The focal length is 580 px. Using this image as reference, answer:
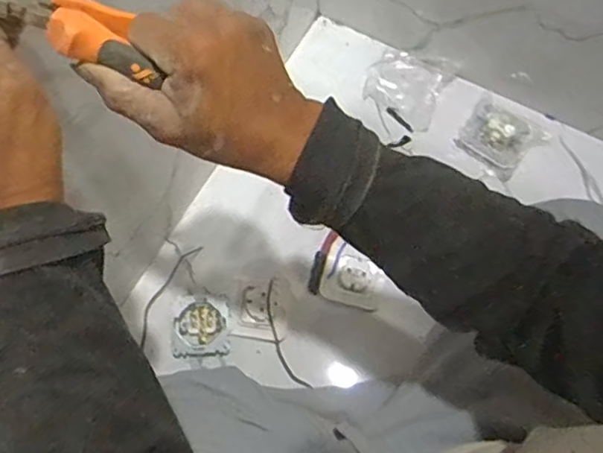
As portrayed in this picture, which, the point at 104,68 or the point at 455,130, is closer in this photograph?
the point at 104,68

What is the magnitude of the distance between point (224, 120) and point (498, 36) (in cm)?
55.2

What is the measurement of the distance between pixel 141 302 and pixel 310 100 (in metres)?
0.469

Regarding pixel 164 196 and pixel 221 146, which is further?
pixel 164 196

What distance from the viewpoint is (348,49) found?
872 mm

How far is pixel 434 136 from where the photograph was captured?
82.4cm

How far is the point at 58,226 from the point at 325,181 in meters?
0.157

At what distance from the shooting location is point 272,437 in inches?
23.61

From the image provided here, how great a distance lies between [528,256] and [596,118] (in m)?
0.540

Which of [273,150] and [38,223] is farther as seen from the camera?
[273,150]

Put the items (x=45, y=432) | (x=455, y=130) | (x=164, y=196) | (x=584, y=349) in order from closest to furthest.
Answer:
(x=45, y=432)
(x=584, y=349)
(x=164, y=196)
(x=455, y=130)

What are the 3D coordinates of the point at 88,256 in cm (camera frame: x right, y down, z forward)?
(-12.8, 1.8, 34.9)

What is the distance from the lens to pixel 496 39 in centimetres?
76.7

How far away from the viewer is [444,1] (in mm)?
754

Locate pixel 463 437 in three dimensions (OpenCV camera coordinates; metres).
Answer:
(0.155, 0.202, 0.557)

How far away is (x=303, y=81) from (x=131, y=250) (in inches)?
14.05

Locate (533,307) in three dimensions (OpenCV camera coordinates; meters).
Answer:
(0.144, 0.050, 0.361)

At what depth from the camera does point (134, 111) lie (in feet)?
1.118

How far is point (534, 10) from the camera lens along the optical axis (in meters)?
0.689

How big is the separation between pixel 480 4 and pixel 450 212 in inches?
18.06

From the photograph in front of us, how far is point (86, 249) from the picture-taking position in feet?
1.128

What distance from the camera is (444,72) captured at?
0.863 m

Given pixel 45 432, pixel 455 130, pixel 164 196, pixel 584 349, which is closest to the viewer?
pixel 45 432
